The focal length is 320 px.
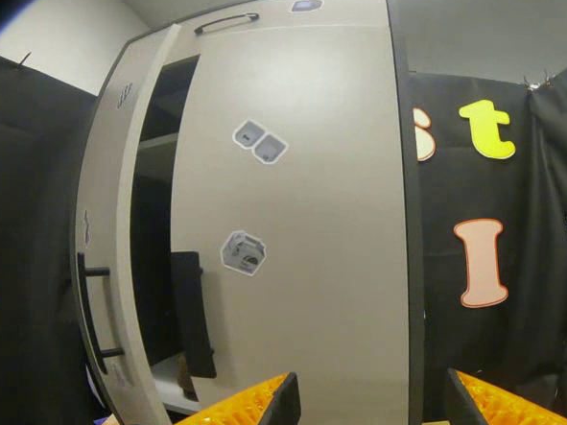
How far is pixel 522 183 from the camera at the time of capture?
0.802 m

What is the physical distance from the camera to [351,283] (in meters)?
0.277

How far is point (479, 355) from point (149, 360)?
94.7 cm

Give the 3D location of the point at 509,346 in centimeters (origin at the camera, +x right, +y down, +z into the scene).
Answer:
(72.1, 50.0, 71.0)

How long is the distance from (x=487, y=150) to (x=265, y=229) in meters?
0.915

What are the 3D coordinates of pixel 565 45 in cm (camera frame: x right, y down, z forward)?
(96.8, -81.6, 62.8)

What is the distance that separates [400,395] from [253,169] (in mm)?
309

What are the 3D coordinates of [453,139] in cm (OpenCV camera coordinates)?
(53.8, -29.2, 87.5)

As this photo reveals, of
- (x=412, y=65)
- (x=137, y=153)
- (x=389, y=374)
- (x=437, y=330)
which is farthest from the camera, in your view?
(x=412, y=65)

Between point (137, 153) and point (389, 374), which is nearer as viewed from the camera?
point (389, 374)

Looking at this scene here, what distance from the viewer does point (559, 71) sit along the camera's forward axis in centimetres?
67.4

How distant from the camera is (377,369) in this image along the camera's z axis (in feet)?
0.845

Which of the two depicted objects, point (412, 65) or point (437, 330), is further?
point (412, 65)

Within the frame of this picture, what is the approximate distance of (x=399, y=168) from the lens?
0.284 metres

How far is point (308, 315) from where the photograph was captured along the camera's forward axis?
0.281 metres

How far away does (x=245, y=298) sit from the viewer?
0.296 m

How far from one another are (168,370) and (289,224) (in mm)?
475

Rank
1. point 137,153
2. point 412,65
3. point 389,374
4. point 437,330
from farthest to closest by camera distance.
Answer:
point 412,65, point 437,330, point 137,153, point 389,374

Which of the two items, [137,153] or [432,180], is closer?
[137,153]

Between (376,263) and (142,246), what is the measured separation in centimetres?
51.2

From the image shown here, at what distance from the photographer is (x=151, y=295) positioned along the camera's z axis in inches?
23.75

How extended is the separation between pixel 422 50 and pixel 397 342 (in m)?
1.250

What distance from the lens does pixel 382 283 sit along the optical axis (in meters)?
0.271
